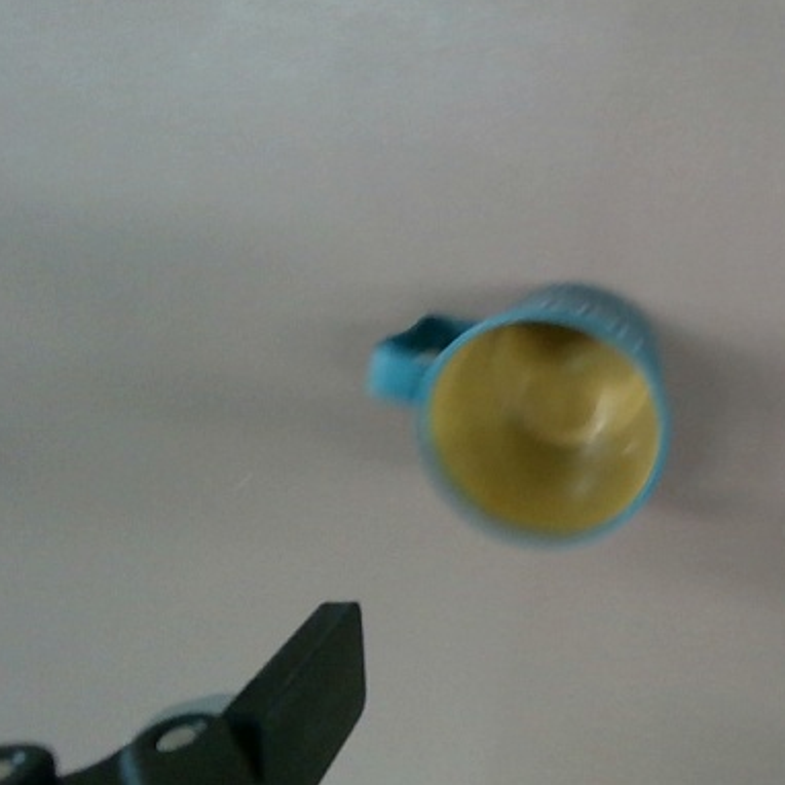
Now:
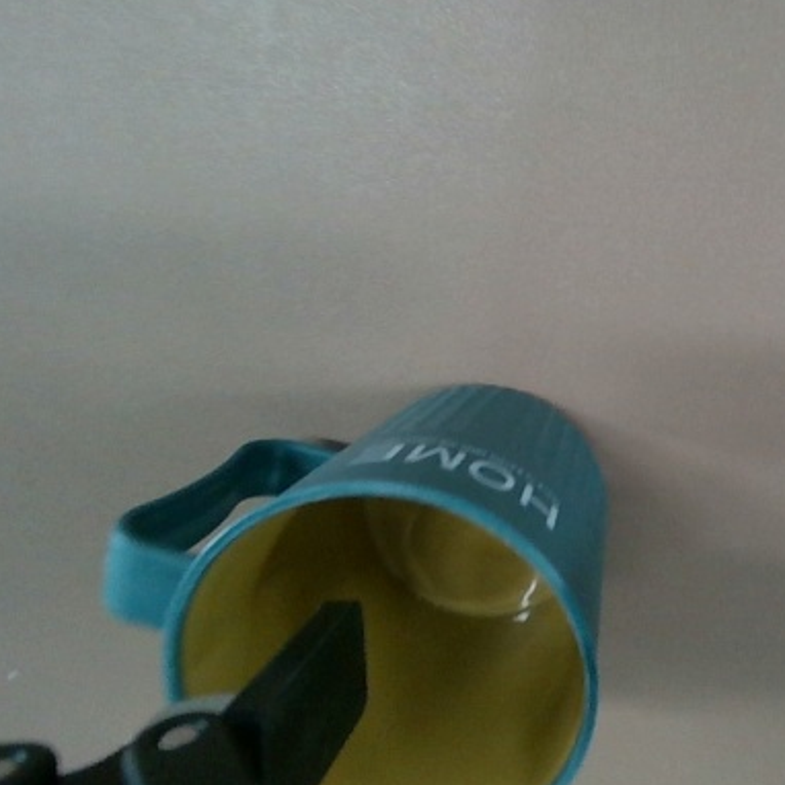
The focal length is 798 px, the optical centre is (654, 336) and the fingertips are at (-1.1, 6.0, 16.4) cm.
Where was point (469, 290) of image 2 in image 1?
[567, 217]
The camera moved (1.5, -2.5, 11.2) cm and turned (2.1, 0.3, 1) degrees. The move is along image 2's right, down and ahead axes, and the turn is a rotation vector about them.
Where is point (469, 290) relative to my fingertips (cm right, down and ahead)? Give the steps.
Same point in image 1: (567, 217)
Lens distortion: small
Corrected for the turn = (567, 217) rotated by (-2.1, -0.3, -1) degrees = (561, 248)
Parallax in x = 561 − 469 = 92 px
Pixels from centre = 561 − 654 = -93 px
Depth = (focal length × move right − pixels from centre × move ahead) ÷ parallax = (798 × 1.5 − (-93) × 11.2) ÷ 92 = (1197 − (-1041.6)) ÷ 92 = 2238.6 ÷ 92 = 24.3 cm
Right of the camera = (x − centre x) × depth ÷ focal length = (469 − 654) × 24.3 ÷ 798 = -5.6 cm
Down from the camera = (y − centre y) × depth ÷ focal length = (290 − 336) × 24.3 ÷ 798 = -1.4 cm
From the fingertips = (right, down, depth) − fingertips = (-5.6, -1.4, 24.3) − (-1.1, 6.0, 16.4) = (-4.5, -7.4, 7.9) cm
Would closing now pinch that exact spot? no
